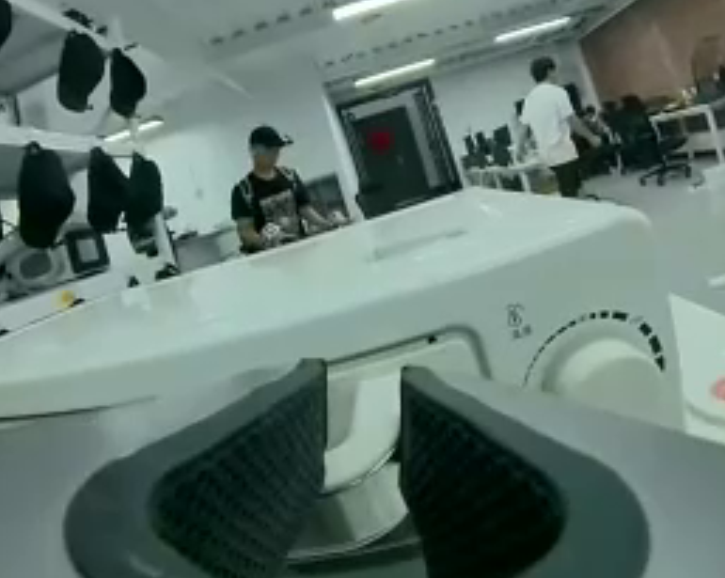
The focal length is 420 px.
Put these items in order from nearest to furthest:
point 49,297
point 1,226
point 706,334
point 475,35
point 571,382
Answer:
point 571,382 → point 706,334 → point 1,226 → point 49,297 → point 475,35

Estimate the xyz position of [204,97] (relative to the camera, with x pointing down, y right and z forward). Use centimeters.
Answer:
(-187.1, -163.1, 383.8)

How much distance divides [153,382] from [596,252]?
0.526ft

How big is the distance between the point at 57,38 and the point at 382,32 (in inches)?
140.75

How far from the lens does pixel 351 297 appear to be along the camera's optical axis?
0.147 metres

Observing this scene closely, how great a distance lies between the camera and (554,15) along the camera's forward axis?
3.746 metres

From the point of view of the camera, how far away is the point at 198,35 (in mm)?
3341

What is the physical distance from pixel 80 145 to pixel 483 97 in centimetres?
423.6

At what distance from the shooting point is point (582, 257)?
0.130 m

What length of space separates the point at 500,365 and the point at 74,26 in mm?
1567

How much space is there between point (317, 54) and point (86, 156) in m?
3.536

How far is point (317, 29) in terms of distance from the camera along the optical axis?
11.608 feet

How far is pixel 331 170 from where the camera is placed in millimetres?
4375

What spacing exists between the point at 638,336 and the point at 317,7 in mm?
4292

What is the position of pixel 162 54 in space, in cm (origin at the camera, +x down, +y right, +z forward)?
(-187.4, -172.1, 298.6)

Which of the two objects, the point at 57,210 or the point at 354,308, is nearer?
the point at 354,308

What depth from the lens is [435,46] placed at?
396.6 cm

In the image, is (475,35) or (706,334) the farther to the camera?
(475,35)

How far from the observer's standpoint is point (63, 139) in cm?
98.1

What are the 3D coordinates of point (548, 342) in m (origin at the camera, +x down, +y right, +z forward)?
(0.019, 0.060, 0.138)

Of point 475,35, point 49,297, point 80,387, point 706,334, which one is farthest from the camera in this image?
point 475,35

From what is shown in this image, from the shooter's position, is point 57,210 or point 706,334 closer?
point 706,334

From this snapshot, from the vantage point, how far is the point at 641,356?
130 millimetres
